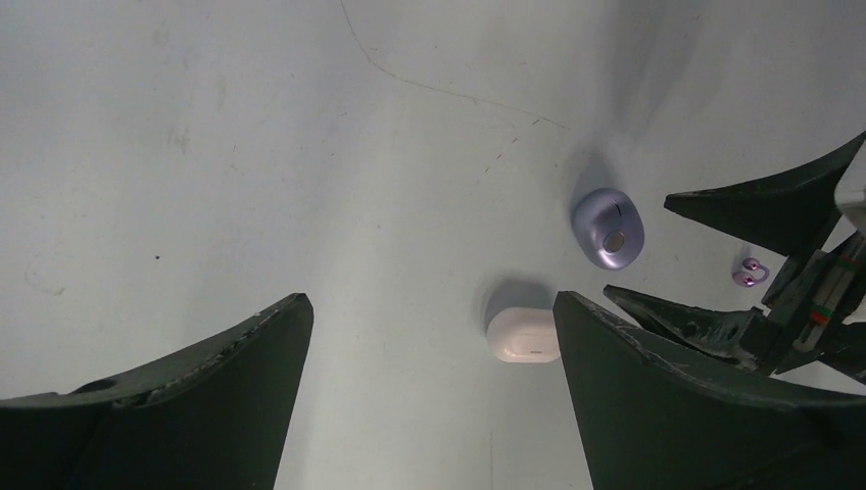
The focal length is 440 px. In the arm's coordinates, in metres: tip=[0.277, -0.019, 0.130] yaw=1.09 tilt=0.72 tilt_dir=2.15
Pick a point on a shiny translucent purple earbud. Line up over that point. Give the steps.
Shiny translucent purple earbud: pixel (743, 280)
Where the gripper would land: (352, 230)
Offset right in the picture ≈ 0.376 m
Offset up in the picture ≈ -0.086 m
Picture right, in the arm's axes = (cos(yaw), sin(yaw)) = (cos(1.09), sin(1.09)) = (0.462, 0.887)
Picture up, in the arm's axes = (-sin(yaw), cos(yaw)) = (-0.887, 0.462)
Move = offset right · picture right + offset up · picture up = 0.376 · (0.462, 0.887) + (-0.086) · (-0.887, 0.462) = (0.250, 0.294) m
Target = tip + move = (0.277, -0.019) + (0.250, 0.294) = (0.527, 0.275) m
Distance to move = √(0.250² + 0.294²) = 0.386 m
Lined up already (within 0.02 m)? 0.386 ≥ 0.02, so no
